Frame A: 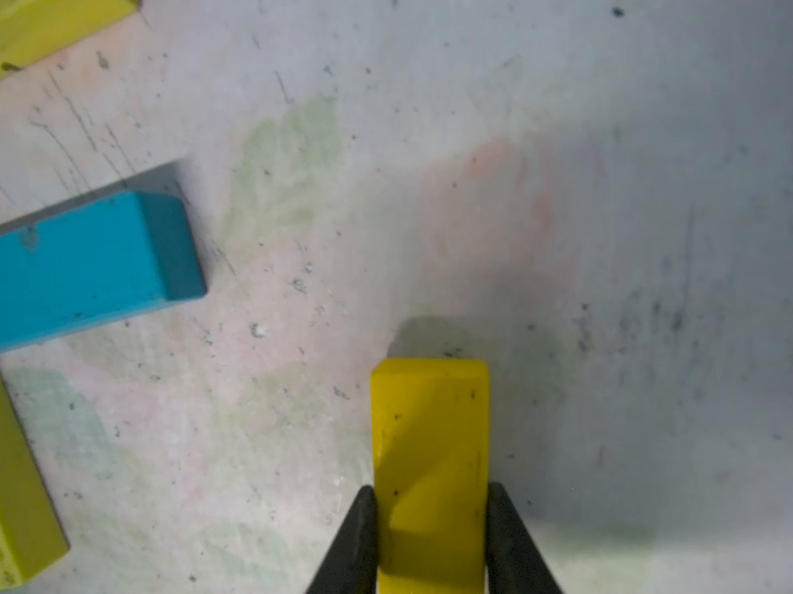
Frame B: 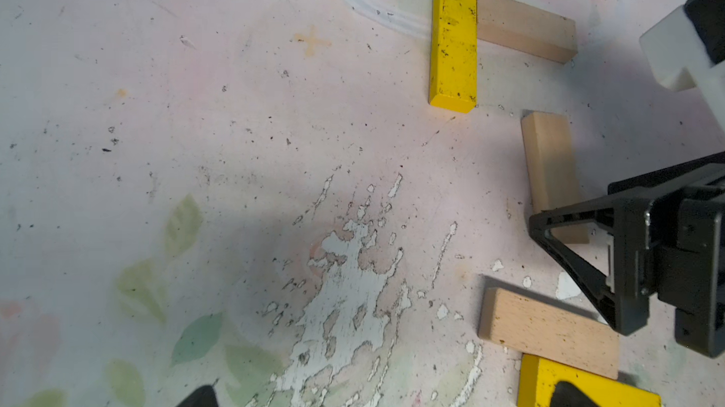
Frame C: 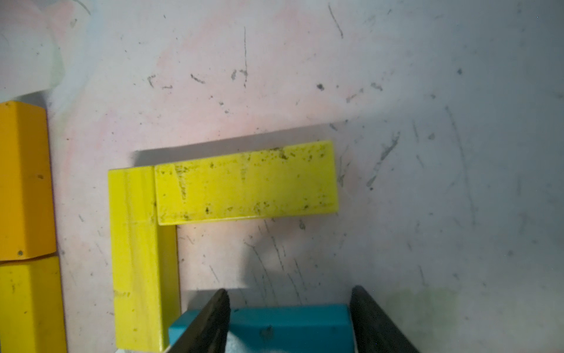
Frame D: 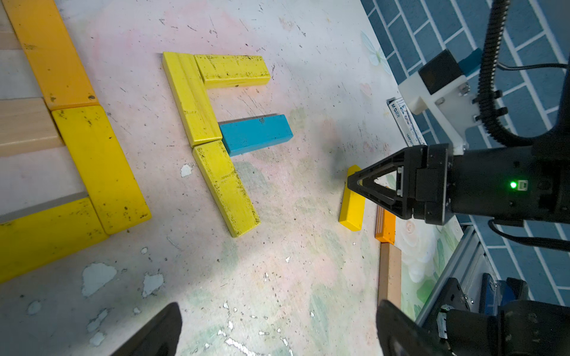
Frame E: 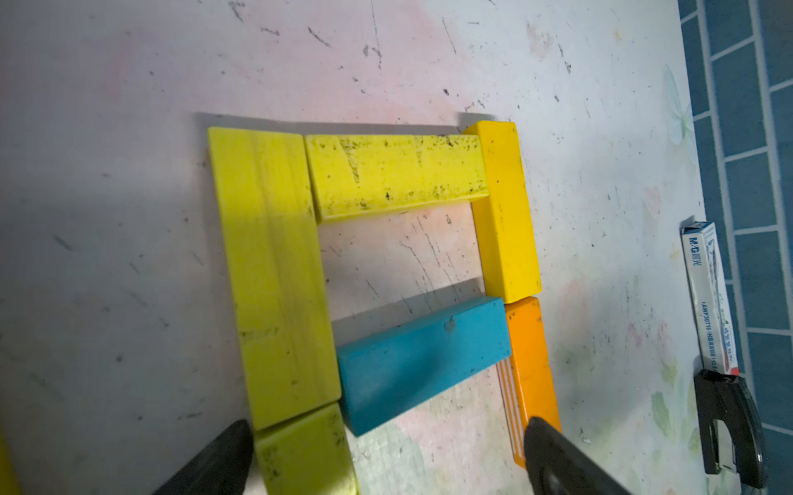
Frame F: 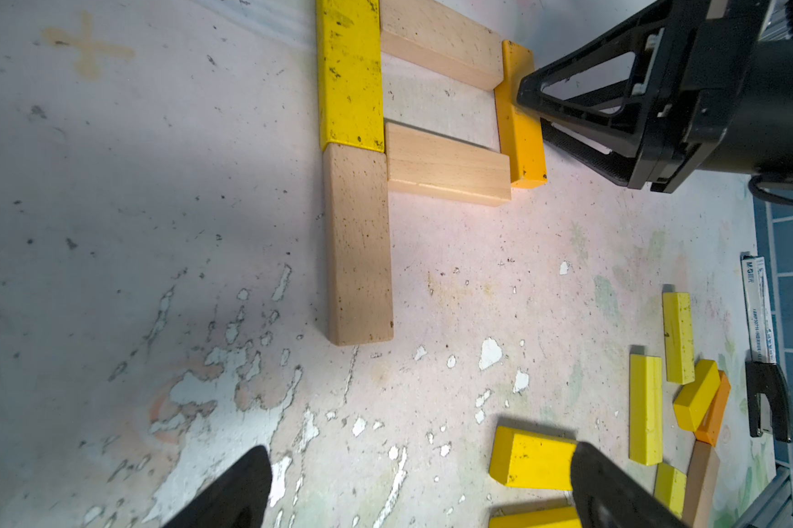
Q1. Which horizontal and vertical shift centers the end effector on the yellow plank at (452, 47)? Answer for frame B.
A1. Move the gripper 4.8 centimetres right and 6.9 centimetres up.

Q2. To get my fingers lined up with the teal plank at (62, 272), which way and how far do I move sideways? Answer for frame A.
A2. About 10.5 centimetres left.

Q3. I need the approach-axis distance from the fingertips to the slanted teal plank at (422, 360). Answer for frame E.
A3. Roughly 2.5 centimetres ahead of the tips.

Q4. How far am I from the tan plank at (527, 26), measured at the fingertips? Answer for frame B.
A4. About 26.2 centimetres.

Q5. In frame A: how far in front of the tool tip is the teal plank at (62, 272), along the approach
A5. The teal plank at (62, 272) is 2.7 centimetres ahead.

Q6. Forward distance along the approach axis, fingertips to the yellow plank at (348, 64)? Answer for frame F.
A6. Something like 11.4 centimetres.

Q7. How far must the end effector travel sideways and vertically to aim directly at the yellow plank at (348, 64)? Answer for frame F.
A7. Jog 3.5 centimetres left and 10.6 centimetres up.

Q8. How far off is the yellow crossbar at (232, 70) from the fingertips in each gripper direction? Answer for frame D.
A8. It's 5.2 centimetres left, 10.0 centimetres up and 19.8 centimetres forward.

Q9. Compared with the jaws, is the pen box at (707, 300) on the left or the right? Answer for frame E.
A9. Right, I think.

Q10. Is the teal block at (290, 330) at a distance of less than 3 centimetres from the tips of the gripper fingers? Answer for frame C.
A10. yes

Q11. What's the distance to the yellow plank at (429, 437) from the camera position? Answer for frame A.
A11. It's roughly 8.2 centimetres from the lens.

